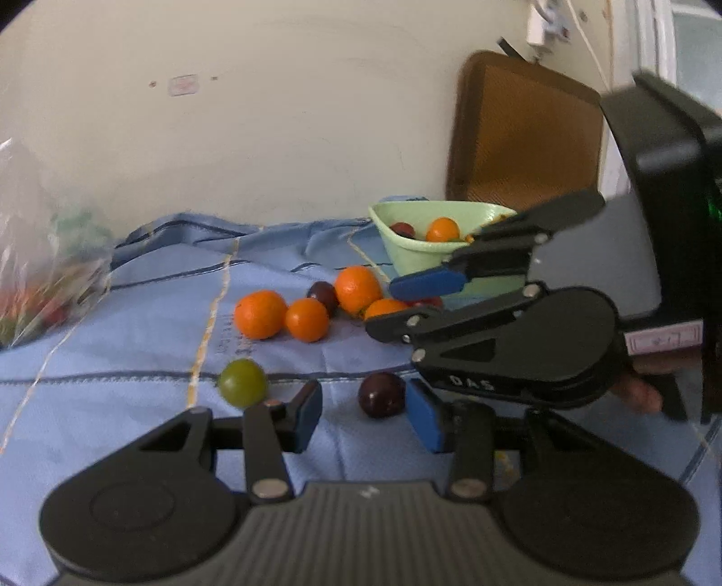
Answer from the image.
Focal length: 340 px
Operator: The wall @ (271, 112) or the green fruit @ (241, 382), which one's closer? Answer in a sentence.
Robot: Out of the green fruit @ (241, 382) and the wall @ (271, 112), closest to the camera is the green fruit.
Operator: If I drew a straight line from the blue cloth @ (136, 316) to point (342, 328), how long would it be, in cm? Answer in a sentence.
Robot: The blue cloth @ (136, 316) and point (342, 328) sit about 18.7 centimetres from each other.
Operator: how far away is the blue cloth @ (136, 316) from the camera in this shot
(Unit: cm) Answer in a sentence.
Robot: The distance from the camera to the blue cloth @ (136, 316) is 24.5 centimetres.
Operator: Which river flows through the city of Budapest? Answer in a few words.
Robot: The Danube
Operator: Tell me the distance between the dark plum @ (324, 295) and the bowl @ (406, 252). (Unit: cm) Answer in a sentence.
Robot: Between the dark plum @ (324, 295) and the bowl @ (406, 252), the distance is 7.1 centimetres.
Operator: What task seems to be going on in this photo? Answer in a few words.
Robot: Picking up or sorting small round fruits
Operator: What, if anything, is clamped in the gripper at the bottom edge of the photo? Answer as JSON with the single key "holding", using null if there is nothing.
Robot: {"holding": null}
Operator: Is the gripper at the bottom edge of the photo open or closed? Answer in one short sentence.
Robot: The gripper is open.
